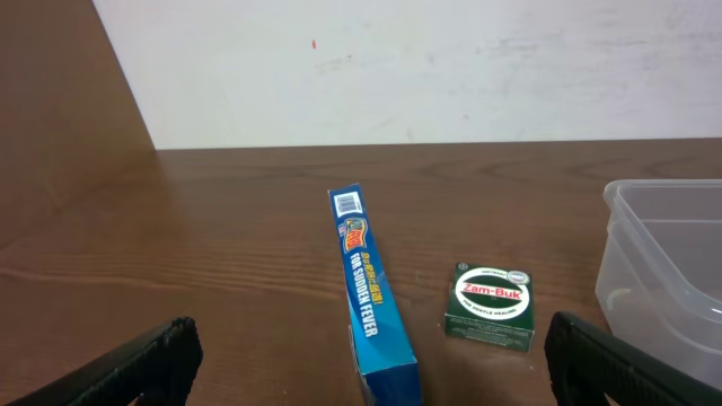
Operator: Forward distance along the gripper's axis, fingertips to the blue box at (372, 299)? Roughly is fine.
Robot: roughly 8 centimetres
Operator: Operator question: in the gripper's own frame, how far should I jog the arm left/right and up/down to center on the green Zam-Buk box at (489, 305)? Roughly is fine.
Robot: 9 centimetres right; 12 centimetres down
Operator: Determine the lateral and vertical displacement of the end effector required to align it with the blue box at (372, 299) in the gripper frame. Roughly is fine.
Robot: 1 centimetre right; 5 centimetres down
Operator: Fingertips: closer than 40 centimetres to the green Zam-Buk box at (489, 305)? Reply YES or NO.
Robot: YES
